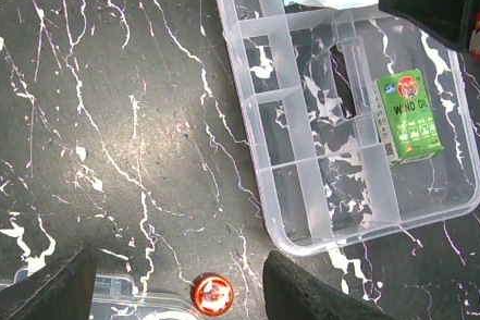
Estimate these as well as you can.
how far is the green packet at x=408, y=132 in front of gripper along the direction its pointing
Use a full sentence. The approach depth from the fingertips to the green packet at x=408, y=132 is about 13.4 centimetres.
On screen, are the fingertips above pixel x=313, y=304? Yes.
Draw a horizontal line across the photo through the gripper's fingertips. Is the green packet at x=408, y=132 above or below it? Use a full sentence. In the photo, the green packet at x=408, y=132 is above the gripper's fingertips.
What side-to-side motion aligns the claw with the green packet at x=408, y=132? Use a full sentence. In the left-right direction, the green packet at x=408, y=132 is displaced from the claw by 14.9 centimetres to the right.
